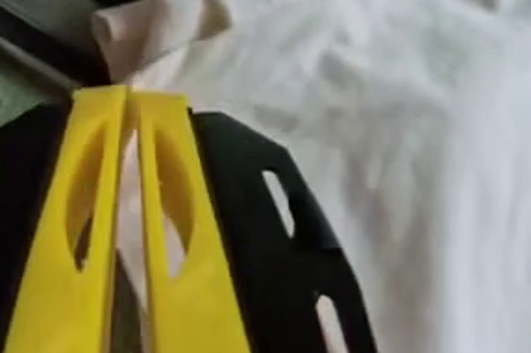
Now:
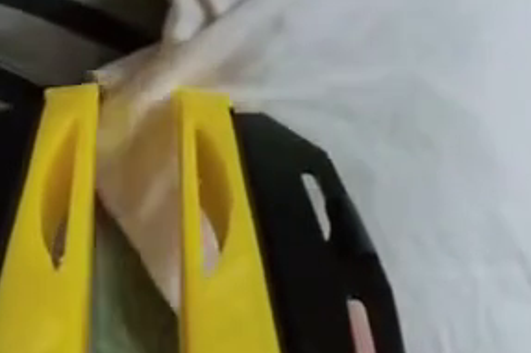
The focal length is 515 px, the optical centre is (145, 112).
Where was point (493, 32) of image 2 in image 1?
[495, 48]
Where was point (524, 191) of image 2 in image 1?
[500, 211]
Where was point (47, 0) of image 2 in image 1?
out of view
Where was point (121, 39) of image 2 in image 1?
out of view
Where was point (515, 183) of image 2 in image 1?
[489, 201]
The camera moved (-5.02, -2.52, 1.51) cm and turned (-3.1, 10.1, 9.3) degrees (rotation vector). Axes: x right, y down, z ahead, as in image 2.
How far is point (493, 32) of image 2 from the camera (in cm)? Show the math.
Match in image 1: (495, 48)
Lens distortion: too large to triangulate
Depth by eye ≈ 21.2 cm
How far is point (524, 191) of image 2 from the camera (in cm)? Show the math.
Match in image 1: (500, 211)
Lens distortion: too large to triangulate
Depth by eye ≈ 18.7 cm
